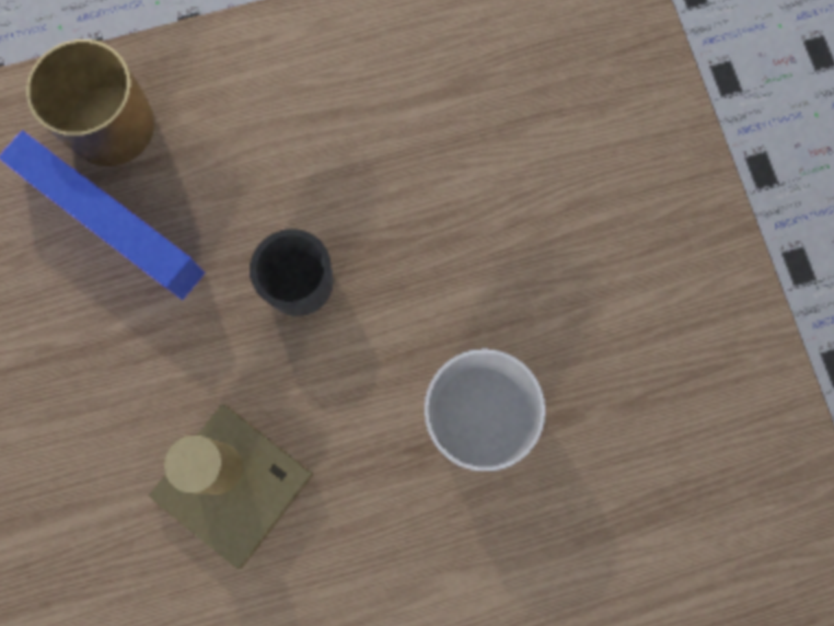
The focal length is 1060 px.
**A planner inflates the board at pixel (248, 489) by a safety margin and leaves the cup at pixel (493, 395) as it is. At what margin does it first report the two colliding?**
77 mm

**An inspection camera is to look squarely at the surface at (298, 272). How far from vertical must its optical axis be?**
0 deg

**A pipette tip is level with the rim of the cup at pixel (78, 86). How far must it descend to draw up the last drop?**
66 mm

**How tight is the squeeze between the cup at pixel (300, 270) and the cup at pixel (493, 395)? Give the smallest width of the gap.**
87 mm

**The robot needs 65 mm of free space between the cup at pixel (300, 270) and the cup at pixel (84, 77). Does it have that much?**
Yes

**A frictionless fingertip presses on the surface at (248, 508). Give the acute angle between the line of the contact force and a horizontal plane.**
90 deg

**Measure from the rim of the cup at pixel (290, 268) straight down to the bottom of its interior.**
37 mm

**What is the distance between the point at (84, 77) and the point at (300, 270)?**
196 mm

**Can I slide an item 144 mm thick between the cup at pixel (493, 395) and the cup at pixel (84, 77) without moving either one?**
Yes

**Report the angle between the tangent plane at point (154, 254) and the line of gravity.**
90 deg

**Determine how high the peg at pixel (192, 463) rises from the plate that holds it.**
68 mm

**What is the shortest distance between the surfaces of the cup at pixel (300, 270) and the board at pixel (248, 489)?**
67 mm

